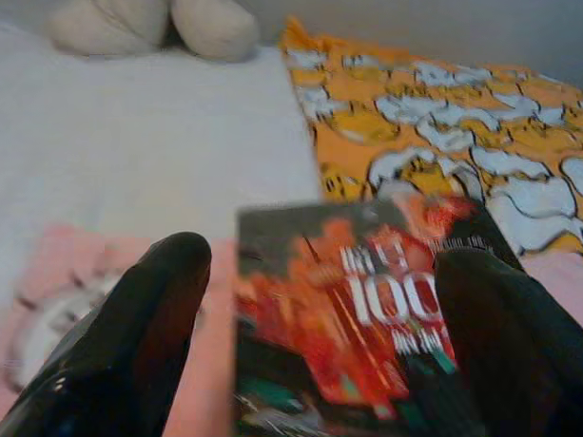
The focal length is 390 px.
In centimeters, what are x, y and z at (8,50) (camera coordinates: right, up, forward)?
(-62.7, 37.2, 85.2)

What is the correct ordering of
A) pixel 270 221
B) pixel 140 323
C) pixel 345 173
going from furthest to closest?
1. pixel 345 173
2. pixel 270 221
3. pixel 140 323

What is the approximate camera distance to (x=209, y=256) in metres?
0.107

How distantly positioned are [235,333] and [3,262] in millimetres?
314

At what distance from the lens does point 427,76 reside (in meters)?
0.936

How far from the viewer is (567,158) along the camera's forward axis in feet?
2.080

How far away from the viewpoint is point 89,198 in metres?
0.453

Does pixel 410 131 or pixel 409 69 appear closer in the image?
pixel 410 131

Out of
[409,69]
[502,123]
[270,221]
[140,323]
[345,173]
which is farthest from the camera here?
[409,69]

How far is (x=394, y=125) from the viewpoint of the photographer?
2.217ft

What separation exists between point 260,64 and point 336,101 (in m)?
0.270

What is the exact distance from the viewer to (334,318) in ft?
0.559

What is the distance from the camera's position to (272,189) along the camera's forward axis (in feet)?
1.654

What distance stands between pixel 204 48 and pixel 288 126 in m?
0.395

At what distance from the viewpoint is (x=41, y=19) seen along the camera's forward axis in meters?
0.998

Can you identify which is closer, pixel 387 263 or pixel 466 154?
pixel 387 263

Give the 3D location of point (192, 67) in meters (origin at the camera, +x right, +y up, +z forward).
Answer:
(-0.221, 0.335, 0.861)

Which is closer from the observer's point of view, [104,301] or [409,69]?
[104,301]

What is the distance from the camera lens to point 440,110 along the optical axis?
2.490 feet

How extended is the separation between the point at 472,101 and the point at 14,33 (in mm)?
1089

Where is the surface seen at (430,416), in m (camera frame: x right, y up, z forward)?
(0.052, -0.074, 0.142)

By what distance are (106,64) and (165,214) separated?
577 mm

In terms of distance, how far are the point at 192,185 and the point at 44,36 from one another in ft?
2.573
